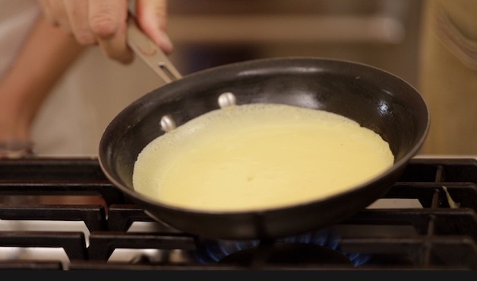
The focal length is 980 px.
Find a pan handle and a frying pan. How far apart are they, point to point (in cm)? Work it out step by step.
Pan handle: at (150, 52), depth ≈ 84.7 cm
Frying pan: at (272, 87), depth ≈ 81.5 cm
Difference in the image plane ≈ 10.9 cm
Depth difference = 84.7 - 81.5 = 3.2 cm
Distance = sqrt(difference in the image plane^2 + depth difference^2) = sqrt(10.9^2 + 3.2^2) = 11.4 cm
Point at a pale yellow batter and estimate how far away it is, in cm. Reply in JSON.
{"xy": [258, 158], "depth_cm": 74.9}
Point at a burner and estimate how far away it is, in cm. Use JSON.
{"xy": [281, 251], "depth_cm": 70.1}
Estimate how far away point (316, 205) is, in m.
0.620
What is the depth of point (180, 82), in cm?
80.0
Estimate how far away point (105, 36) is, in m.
0.860
